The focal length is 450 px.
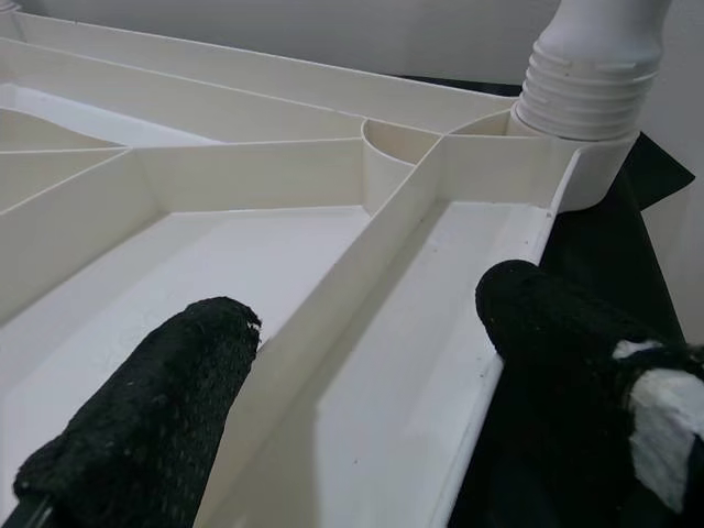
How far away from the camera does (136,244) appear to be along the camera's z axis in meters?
0.206

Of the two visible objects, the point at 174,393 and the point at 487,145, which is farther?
the point at 487,145

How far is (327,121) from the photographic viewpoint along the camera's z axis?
9.51 inches

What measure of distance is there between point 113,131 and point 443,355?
0.280 meters

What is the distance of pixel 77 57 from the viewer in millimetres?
317

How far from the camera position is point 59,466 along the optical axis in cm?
5.2

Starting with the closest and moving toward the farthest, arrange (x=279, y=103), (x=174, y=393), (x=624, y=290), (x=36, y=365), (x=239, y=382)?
(x=174, y=393) < (x=239, y=382) < (x=36, y=365) < (x=624, y=290) < (x=279, y=103)

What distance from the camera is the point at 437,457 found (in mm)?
113

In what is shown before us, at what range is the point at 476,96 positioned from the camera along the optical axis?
9.09 inches

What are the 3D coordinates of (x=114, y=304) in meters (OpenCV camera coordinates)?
(-0.092, 0.015, 0.170)

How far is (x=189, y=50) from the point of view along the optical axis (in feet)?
0.997

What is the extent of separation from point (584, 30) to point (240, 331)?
0.176 meters

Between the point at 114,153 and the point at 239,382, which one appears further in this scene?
the point at 114,153

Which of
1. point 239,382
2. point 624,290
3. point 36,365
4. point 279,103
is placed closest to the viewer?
point 239,382

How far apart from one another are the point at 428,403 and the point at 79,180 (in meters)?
0.163

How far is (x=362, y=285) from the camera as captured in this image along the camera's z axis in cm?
15.6

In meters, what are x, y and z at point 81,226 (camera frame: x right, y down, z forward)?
(-0.117, -0.016, 0.189)

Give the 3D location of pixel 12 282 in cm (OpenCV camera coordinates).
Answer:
(-12.8, 0.7, 16.5)

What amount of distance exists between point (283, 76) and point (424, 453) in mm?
240

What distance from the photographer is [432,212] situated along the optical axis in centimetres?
20.0

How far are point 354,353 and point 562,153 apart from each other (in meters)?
0.132

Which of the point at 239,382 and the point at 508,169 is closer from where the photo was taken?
the point at 239,382

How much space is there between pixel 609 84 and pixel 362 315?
0.132 metres
